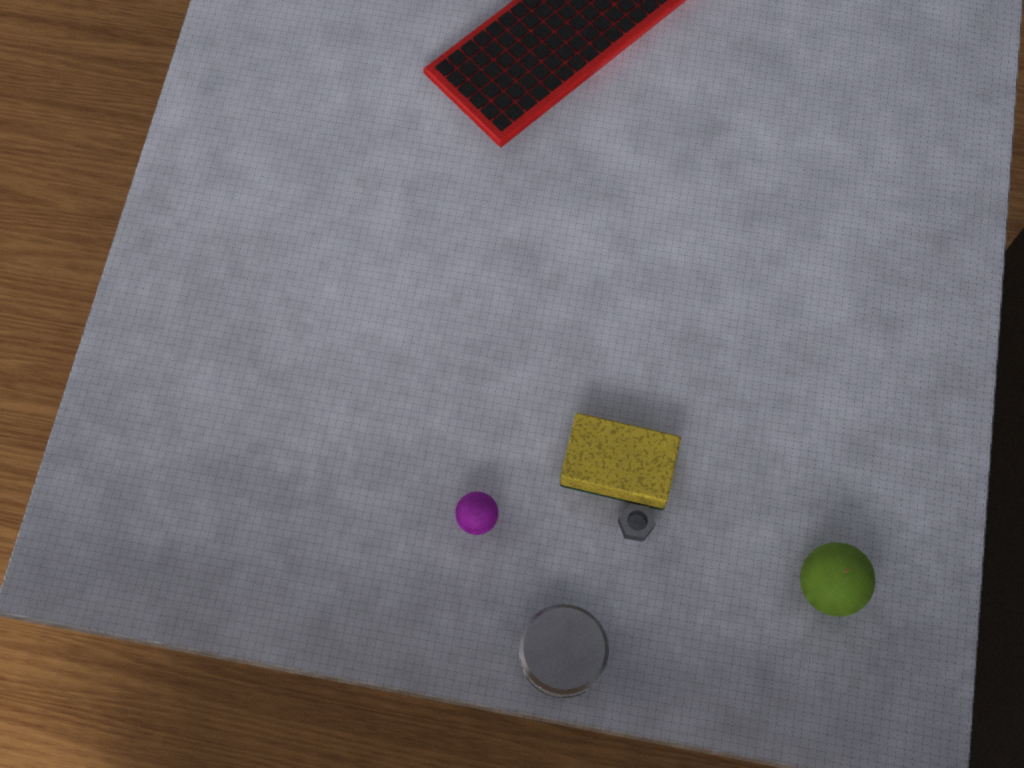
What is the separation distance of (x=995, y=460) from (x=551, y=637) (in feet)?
3.769

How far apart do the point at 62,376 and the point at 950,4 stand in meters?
1.578

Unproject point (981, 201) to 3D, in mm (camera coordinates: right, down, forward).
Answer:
(513, -199, 1496)

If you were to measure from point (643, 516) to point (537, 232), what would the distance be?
334mm

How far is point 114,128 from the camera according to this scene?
256.1 cm

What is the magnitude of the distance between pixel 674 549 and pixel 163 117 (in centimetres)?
74.0

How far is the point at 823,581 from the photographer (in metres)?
1.289

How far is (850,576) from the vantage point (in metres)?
1.285

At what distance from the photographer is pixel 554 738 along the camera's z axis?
2.174 metres

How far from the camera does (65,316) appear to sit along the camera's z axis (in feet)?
7.964

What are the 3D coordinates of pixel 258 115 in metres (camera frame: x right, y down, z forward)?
(-0.284, -0.300, 1.534)

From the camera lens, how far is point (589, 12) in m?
1.561

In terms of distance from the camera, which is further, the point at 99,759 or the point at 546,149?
the point at 99,759

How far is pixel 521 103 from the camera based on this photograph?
4.986 feet

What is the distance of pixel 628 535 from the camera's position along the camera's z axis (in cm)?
135.0

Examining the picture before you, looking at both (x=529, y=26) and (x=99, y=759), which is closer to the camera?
(x=529, y=26)

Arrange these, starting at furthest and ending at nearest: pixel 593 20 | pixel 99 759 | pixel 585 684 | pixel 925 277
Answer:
pixel 99 759
pixel 593 20
pixel 925 277
pixel 585 684

